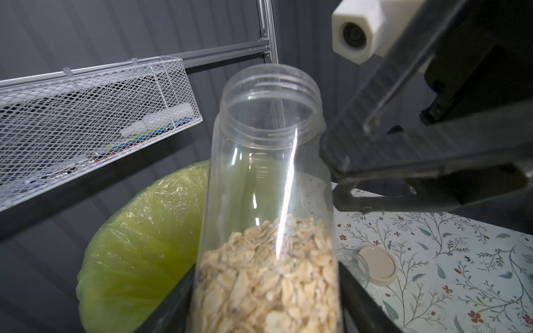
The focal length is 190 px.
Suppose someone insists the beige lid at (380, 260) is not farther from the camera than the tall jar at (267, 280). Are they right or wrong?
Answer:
wrong
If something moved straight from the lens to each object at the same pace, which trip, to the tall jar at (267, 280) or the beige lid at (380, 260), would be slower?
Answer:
the beige lid
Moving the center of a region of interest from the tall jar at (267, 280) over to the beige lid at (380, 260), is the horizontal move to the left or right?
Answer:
right
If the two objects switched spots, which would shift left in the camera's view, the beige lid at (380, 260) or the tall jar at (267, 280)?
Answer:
the beige lid
